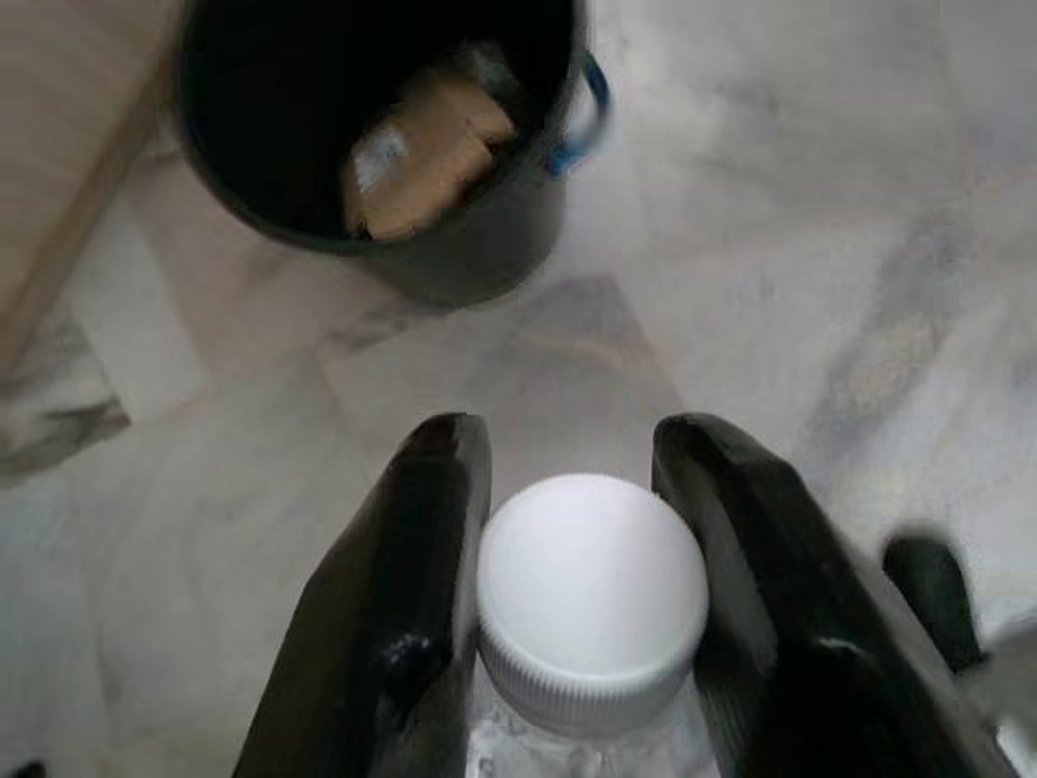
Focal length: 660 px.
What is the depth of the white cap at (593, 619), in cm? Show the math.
Actual size ≈ 3.1 cm
Endpoints: (593, 474), (593, 741)
Apparent size = 741 - 474 = 267 px
Distance from the camera = focal length * actual size / apparent size = 660 * 3.1 / 267 = 7.7 cm
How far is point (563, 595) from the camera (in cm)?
7.1
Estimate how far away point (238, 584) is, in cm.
73.7
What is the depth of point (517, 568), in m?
0.07
